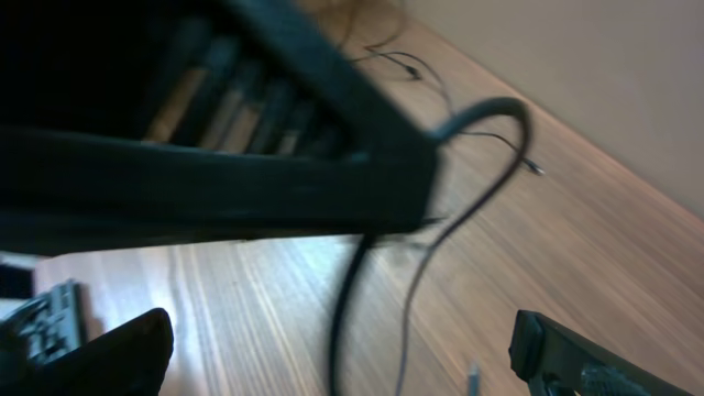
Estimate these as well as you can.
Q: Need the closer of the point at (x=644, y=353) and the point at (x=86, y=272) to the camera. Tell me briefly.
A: The point at (x=644, y=353), by the look of it.
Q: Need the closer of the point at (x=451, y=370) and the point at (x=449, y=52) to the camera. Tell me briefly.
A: The point at (x=451, y=370), by the look of it.
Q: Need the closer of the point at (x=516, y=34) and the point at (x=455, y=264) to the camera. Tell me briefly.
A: The point at (x=455, y=264), by the look of it.
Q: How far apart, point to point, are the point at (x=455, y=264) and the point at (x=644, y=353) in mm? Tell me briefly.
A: Just about 209 millimeters.
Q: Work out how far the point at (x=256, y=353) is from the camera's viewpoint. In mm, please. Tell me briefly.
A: Looks like 412 millimeters.
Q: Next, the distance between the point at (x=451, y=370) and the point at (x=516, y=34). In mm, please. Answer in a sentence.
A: I get 508 millimeters.
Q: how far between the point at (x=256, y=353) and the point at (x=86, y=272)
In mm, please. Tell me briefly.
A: Around 285 millimeters.
